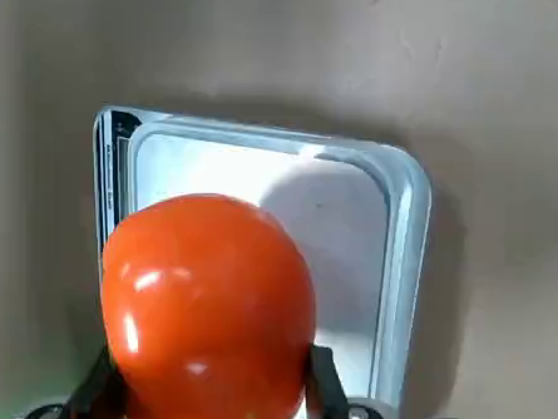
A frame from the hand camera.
What's the range from the camera to the spot at pixel <373, 331>?
a: 4.9 inches b: 8.2 inches c: 22.4 inches d: 13.5 inches
-> b
The spot at pixel <340, 90> — depth?
a: 21.5 inches b: 13.5 inches c: 8.5 inches
-> c
Need the camera-distance difference: the spot at pixel <440, 207> minus the spot at pixel <159, 407>.
a: 1.8 inches b: 2.8 inches
-> b
Does the spot at pixel <439, 183> lie farther from the camera than the spot at pixel <0, 65>?
a: Yes b: No
-> b
Compute the depth of the spot at pixel <77, 363> in camera coordinates.
a: 7.5 inches b: 15.5 inches c: 31.9 inches d: 3.6 inches
-> b
